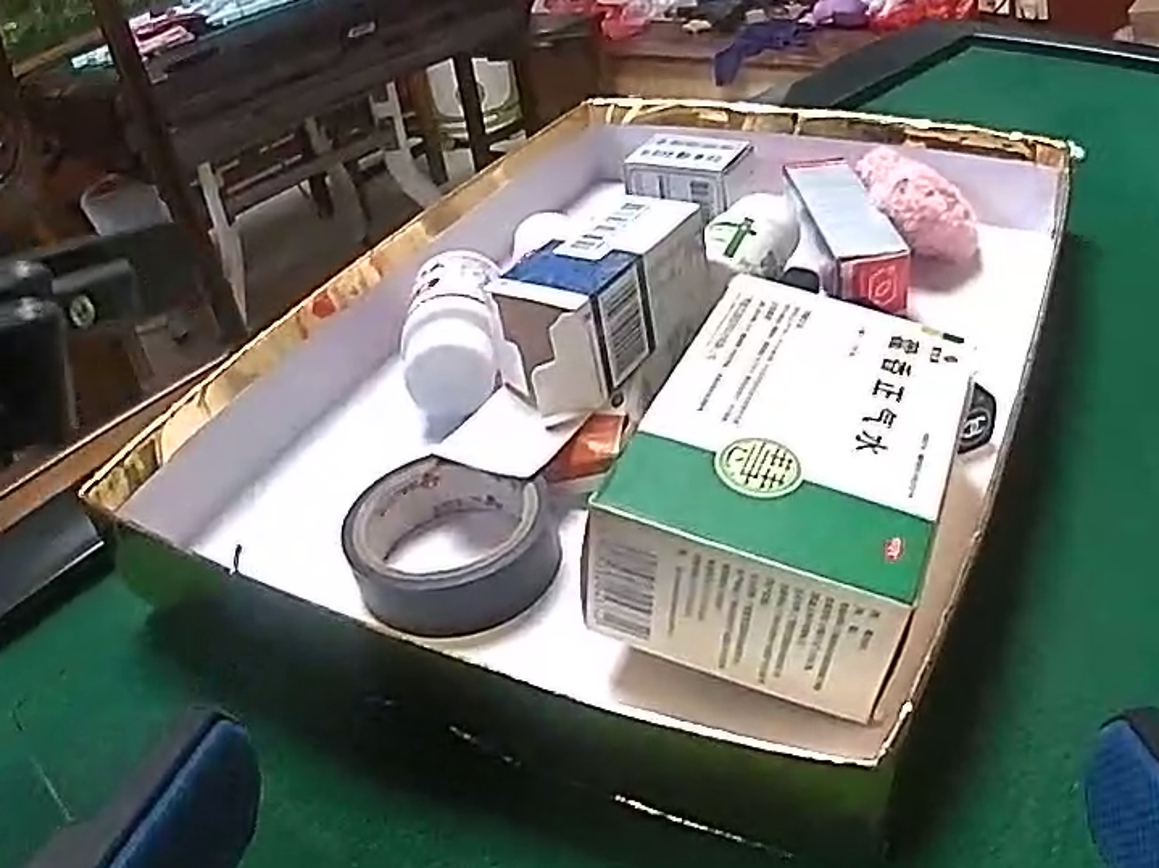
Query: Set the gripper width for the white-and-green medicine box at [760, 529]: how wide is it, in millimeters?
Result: 69
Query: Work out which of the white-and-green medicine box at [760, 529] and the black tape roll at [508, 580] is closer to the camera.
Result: white-and-green medicine box
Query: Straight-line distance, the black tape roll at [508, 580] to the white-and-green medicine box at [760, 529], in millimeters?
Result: 79
